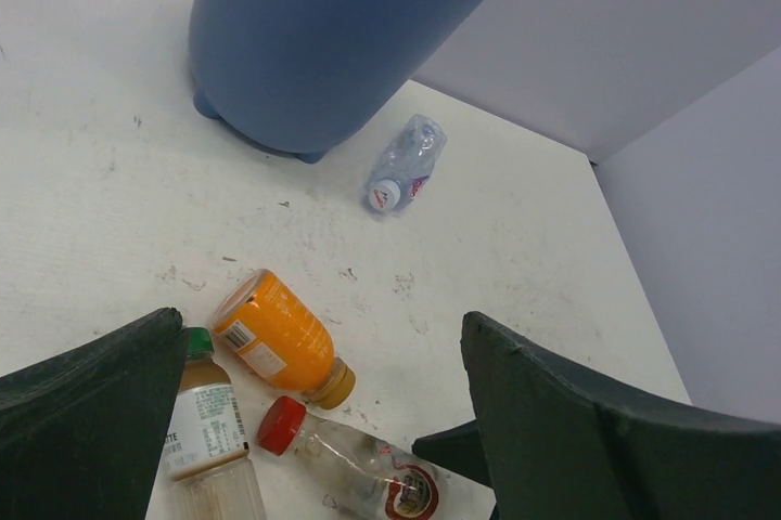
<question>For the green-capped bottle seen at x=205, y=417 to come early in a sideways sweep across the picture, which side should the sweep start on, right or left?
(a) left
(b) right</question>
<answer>a</answer>
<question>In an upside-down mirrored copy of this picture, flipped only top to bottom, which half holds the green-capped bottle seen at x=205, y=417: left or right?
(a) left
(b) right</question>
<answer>a</answer>
